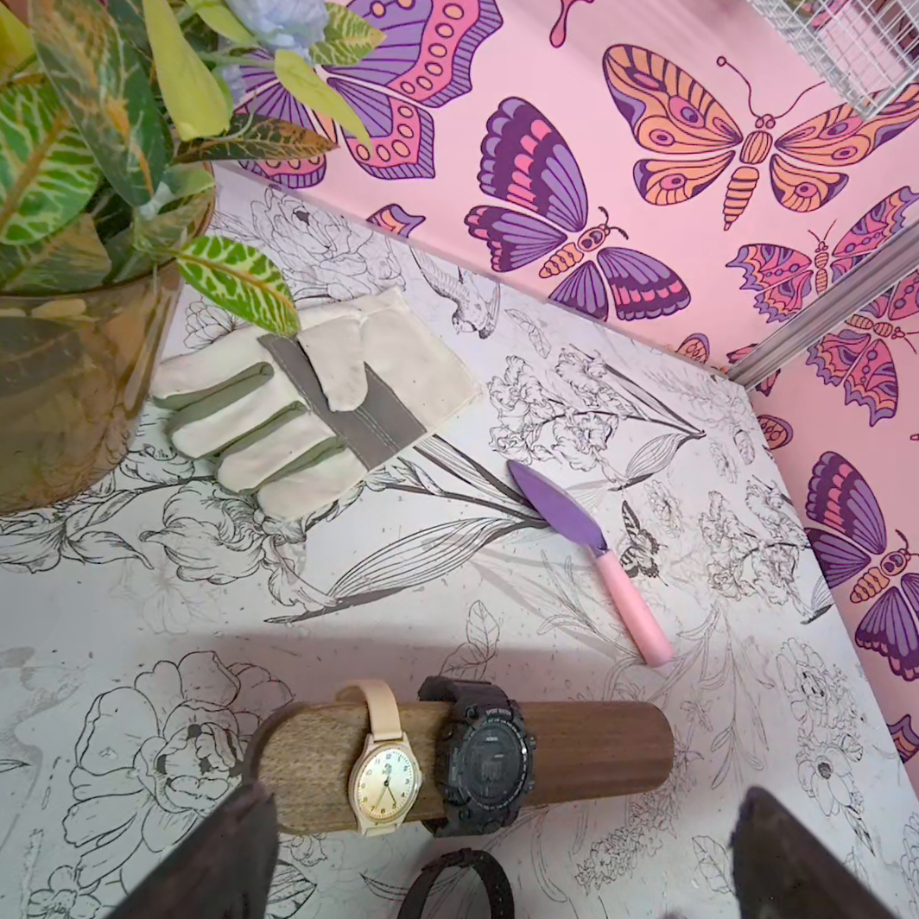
Relative to the jaws, the side-to-side position of the cream watch near 386,780 is 5 centimetres left.
The camera is separated from the black digital watch near 485,771 by 28 centimetres.
Looking down the gripper's axis, the fingertips are behind the cream watch near 386,780 by 11 centimetres.
